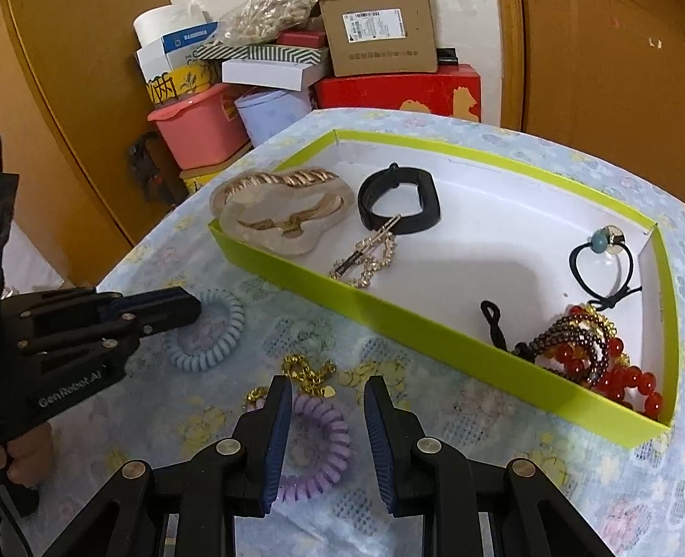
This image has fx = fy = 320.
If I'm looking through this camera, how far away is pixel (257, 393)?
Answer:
Around 0.144 m
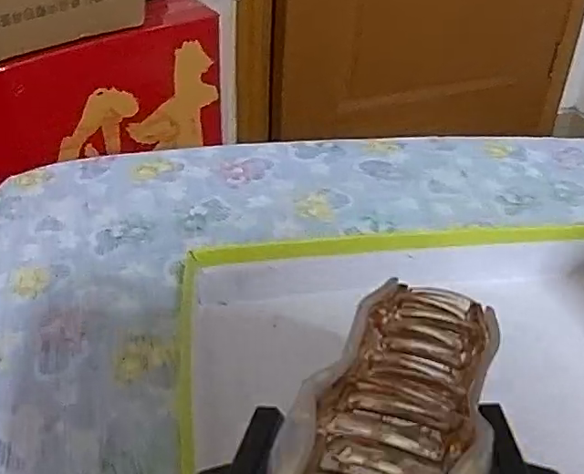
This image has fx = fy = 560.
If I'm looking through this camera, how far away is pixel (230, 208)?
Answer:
Around 0.334 m
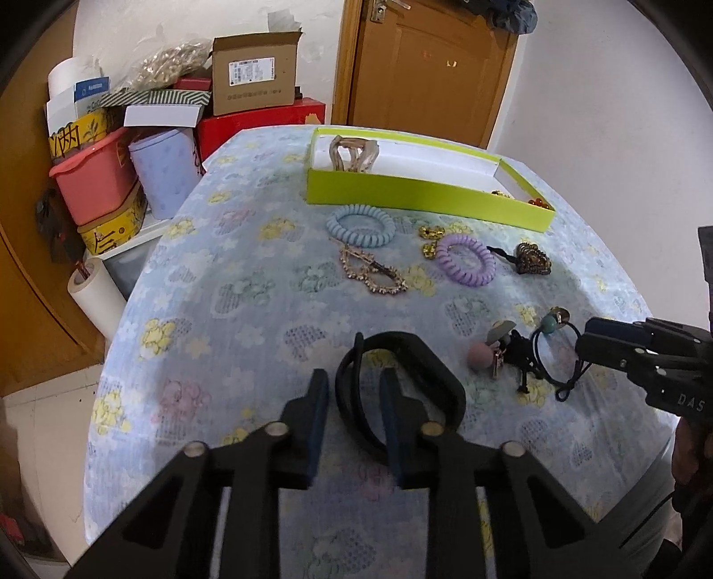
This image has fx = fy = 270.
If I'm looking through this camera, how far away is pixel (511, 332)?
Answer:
Around 0.144 m
